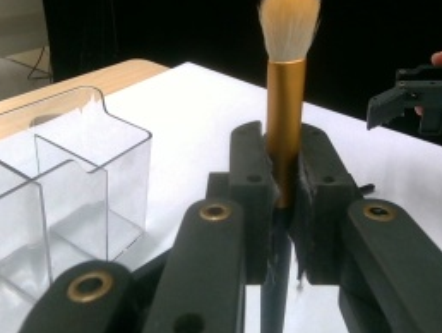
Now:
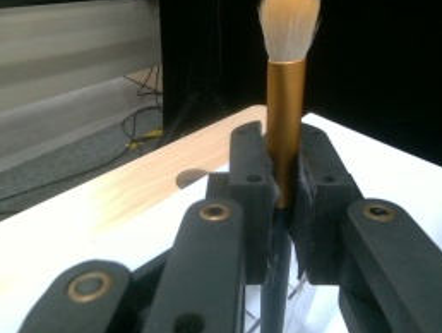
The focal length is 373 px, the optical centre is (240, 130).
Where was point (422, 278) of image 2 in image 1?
on the gripper
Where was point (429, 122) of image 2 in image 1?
[316, 86]
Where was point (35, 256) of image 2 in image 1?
out of view
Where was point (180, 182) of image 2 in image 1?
[34, 123]
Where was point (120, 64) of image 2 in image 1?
[1, 42]
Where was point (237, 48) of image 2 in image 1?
[131, 22]
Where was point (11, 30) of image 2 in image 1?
out of view
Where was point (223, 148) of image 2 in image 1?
[90, 95]
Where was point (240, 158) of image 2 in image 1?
on the gripper
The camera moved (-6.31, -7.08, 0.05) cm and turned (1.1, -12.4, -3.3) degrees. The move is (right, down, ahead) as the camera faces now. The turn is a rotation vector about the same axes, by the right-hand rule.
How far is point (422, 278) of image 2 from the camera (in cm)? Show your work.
Match in image 1: it moves with the camera, so can't triangulate
Depth by eye ≈ 5.5 cm
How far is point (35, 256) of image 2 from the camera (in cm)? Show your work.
Match in image 1: out of view, so can't triangulate
Depth by eye ≈ 33.8 cm
